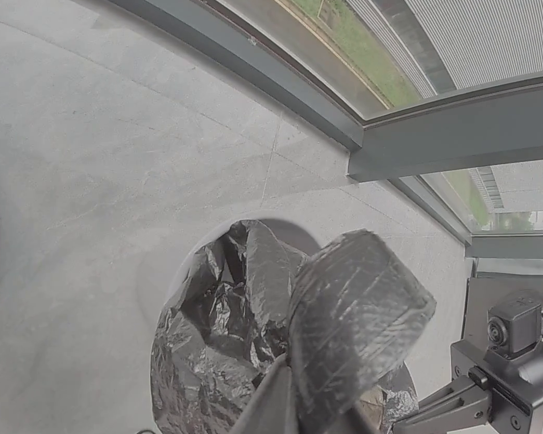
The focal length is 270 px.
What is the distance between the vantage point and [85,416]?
32.4 cm

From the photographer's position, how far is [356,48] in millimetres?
490

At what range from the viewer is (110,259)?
0.37 m

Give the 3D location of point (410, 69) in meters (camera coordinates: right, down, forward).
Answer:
(0.301, -0.331, 0.503)

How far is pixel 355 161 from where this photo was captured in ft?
2.28

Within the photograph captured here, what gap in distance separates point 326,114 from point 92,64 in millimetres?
484

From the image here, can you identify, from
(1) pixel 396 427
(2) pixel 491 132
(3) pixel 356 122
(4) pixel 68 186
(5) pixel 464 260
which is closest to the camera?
(1) pixel 396 427

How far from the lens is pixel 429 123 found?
54.9 cm

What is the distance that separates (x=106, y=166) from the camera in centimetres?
37.2

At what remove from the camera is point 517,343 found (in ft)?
0.44

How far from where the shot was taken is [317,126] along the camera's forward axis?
635 mm

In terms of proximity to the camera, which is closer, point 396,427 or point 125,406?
point 396,427

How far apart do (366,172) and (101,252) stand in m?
0.60

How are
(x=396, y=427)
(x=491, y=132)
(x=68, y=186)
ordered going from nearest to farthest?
(x=396, y=427) < (x=68, y=186) < (x=491, y=132)

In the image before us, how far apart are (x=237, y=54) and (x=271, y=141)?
0.19 meters

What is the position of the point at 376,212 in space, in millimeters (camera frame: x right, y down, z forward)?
(327, -15, 801)

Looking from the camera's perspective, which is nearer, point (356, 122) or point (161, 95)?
point (161, 95)

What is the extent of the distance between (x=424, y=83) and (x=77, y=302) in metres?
0.79

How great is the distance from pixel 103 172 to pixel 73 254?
12.6 centimetres

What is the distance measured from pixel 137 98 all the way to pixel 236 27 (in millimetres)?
236

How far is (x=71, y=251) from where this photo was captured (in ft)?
1.12

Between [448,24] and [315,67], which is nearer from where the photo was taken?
[448,24]

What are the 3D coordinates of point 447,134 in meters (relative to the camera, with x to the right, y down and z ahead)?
(0.391, -0.188, 0.514)
